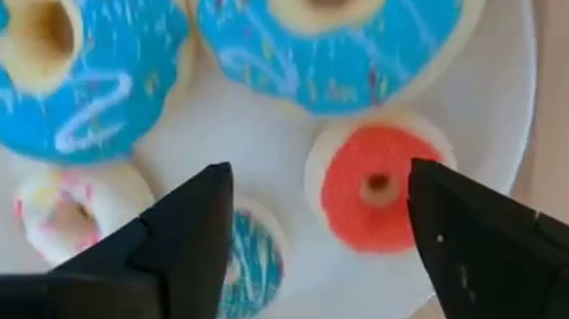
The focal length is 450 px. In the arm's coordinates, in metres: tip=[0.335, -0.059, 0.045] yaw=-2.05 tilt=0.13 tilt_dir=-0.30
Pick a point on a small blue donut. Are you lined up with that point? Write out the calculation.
Small blue donut: at (253, 266)
Going straight down, the gripper lands at: (308, 119)
Error right in the picture ≈ -0.018 m
Error up in the picture ≈ -0.050 m
Picture right, in the arm's axes = (cos(yaw), sin(yaw)) = (cos(-2.05), sin(-2.05)) = (-0.461, -0.887)
Picture up, in the arm's axes = (-sin(yaw), cos(yaw)) = (0.887, -0.461)
Move = error right × picture right + error up × picture up = -0.018 × (-0.461, -0.887) + (-0.050) × (0.887, -0.461) = (-0.036, 0.039) m
Goal = tip + move = (0.335, -0.059) + (-0.036, 0.039) = (0.299, -0.020) m
Distance to move = √((-0.036)² + 0.039²) = 0.053 m
Lined up (within 0.02 m)? 0.053 ≥ 0.02, so no
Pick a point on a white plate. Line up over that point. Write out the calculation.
White plate: at (242, 144)
Going straight down, the gripper lands at: (308, 119)
Error right in the picture ≈ -0.022 m
Error up in the picture ≈ -0.010 m
Picture right, in the arm's axes = (cos(yaw), sin(yaw)) = (cos(-2.05), sin(-2.05)) = (-0.461, -0.887)
Picture up, in the arm's axes = (-sin(yaw), cos(yaw)) = (0.887, -0.461)
Move = error right × picture right + error up × picture up = -0.022 × (-0.461, -0.887) + (-0.010) × (0.887, -0.461) = (0.001, 0.024) m
Goal = tip + move = (0.335, -0.059) + (0.001, 0.024) = (0.336, -0.035) m
Distance to move = √(0.001² + 0.024²) = 0.024 m
Already lined up (within 0.02 m)? 0.024 ≥ 0.02, so no
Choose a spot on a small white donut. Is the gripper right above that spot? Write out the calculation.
Small white donut: at (65, 217)
Going straight down, the gripper lands at: (308, 119)
Error right in the picture ≈ -0.079 m
Error up in the picture ≈ -0.030 m
Picture right, in the arm's axes = (cos(yaw), sin(yaw)) = (cos(-2.05), sin(-2.05)) = (-0.461, -0.887)
Picture up, in the arm's axes = (-sin(yaw), cos(yaw)) = (0.887, -0.461)
Move = error right × picture right + error up × picture up = -0.079 × (-0.461, -0.887) + (-0.030) × (0.887, -0.461) = (0.010, 0.084) m
Goal = tip + move = (0.335, -0.059) + (0.010, 0.084) = (0.345, 0.025) m
Distance to move = √(0.010² + 0.084²) = 0.085 m
Lined up (within 0.02 m)? 0.085 ≥ 0.02, so no
